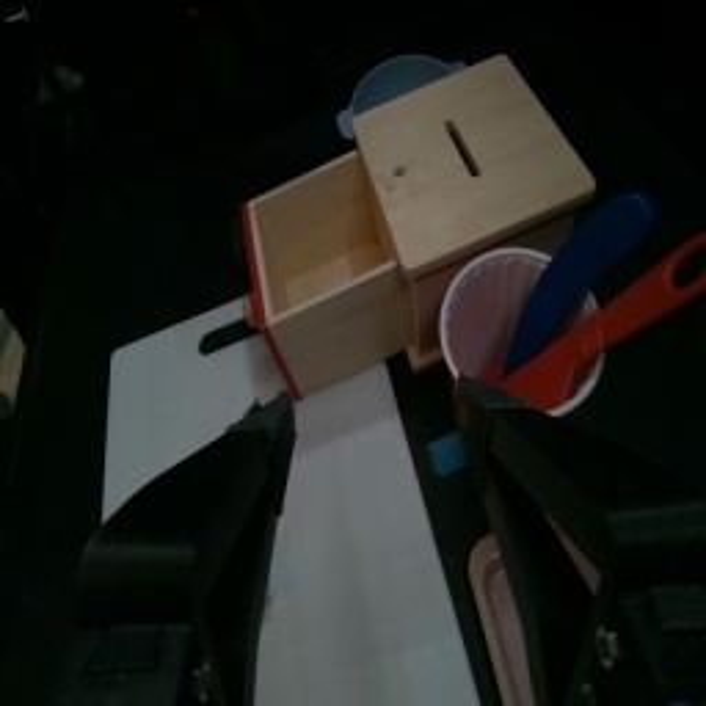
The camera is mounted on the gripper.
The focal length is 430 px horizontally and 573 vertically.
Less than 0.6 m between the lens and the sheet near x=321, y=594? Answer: yes
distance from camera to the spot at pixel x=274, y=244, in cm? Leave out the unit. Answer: 43.7
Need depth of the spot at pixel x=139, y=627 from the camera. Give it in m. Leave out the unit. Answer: 0.070
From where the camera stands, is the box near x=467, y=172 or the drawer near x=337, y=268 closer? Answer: box
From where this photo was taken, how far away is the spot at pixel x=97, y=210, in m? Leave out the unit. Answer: 0.606
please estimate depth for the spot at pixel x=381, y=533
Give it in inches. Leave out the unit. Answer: 13.7
